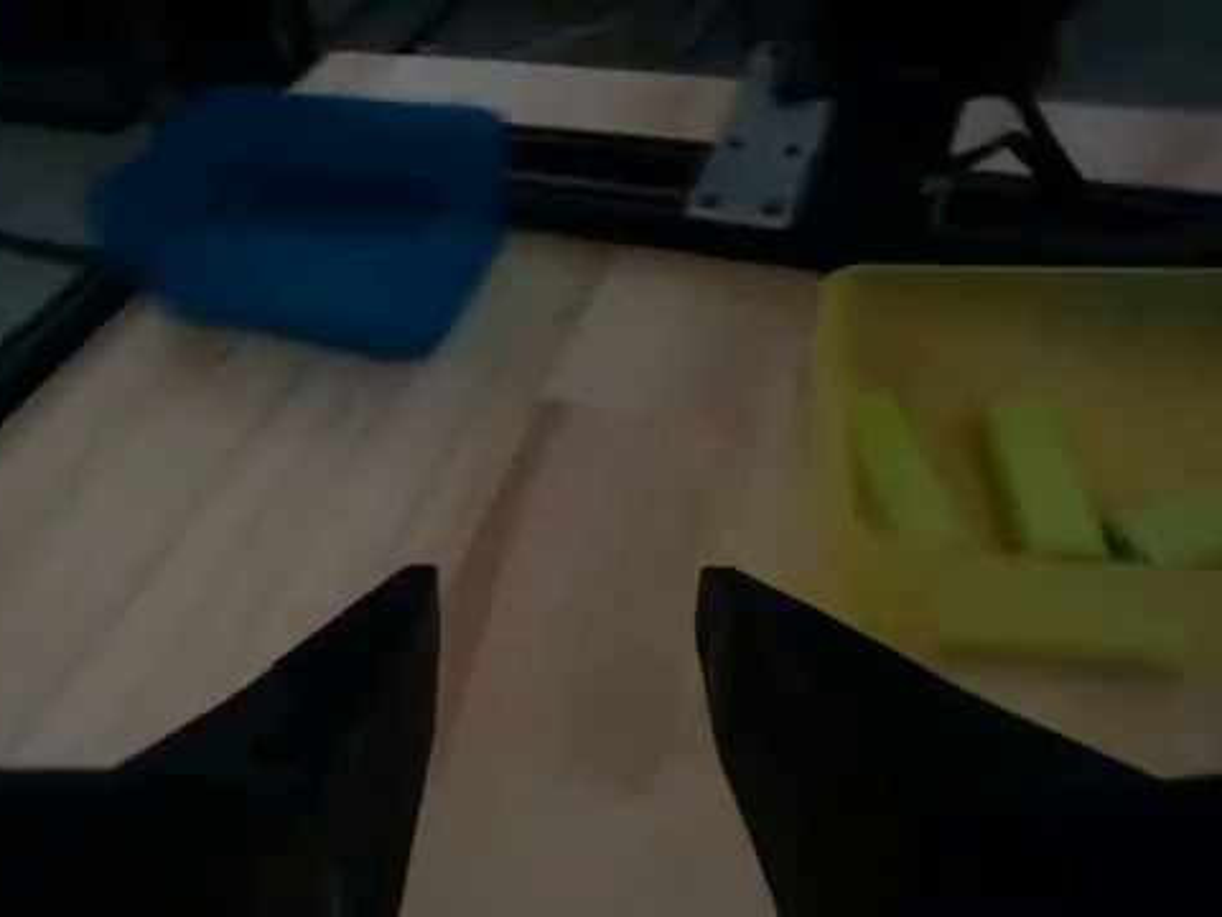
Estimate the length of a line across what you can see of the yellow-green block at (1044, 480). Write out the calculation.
Physical span ≈ 2.6 cm
Edge pixels: (1001, 495), (1076, 470)
Span in the image = sqrt((1076 - 1001)^2 + (495 - 470)^2) = 79 px
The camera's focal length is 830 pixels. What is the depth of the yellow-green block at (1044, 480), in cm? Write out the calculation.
Depth = focal length * physical span / span in the image = 830 * 2.6 / 79 = 27.3 cm
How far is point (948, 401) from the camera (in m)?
0.31
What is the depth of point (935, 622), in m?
0.26
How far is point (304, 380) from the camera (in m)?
0.39
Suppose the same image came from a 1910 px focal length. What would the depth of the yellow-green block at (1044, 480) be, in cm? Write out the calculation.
Depth = focal length * physical span / span in the image = 1910 * 2.6 / 79 = 62.9 cm
